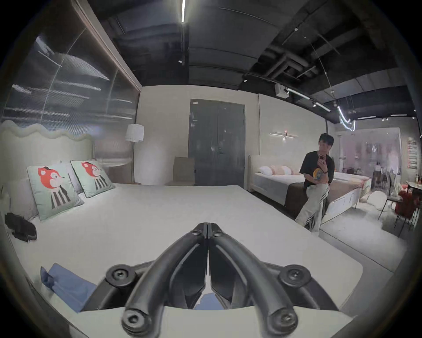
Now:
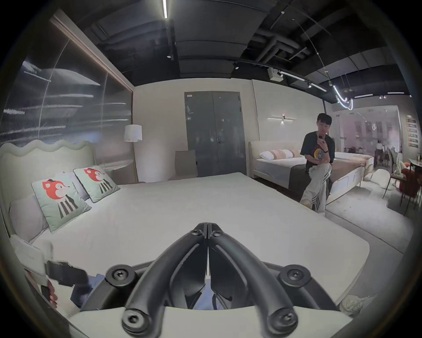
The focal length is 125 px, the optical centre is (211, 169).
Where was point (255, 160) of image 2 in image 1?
[253, 173]
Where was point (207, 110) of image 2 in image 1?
[211, 119]
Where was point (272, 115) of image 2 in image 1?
[275, 131]
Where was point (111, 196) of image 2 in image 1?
[105, 193]
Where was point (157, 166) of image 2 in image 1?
[155, 169]
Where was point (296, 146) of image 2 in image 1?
[296, 163]
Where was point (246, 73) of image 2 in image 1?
[254, 86]
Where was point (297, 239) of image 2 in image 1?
[292, 258]
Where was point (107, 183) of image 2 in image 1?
[103, 180]
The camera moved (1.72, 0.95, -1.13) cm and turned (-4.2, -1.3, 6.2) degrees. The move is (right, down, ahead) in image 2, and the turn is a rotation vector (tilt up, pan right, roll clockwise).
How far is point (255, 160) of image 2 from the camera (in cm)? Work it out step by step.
Match in image 1: (253, 173)
Lens distortion: small
Without the rotation = (253, 173) rotated by (4.2, 1.3, -6.2) degrees = (256, 159)
Disparity in x = 256 − 255 = 1 px, too small to triangulate
Depth ≈ 293.4 cm
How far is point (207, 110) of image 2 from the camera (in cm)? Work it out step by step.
Match in image 1: (211, 119)
Lens distortion: too large to triangulate
Depth ≈ 284.4 cm
